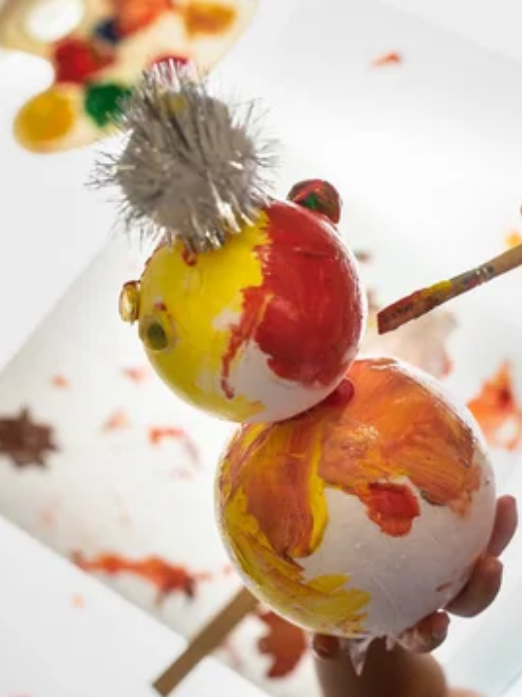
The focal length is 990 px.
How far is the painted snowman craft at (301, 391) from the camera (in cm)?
45.5
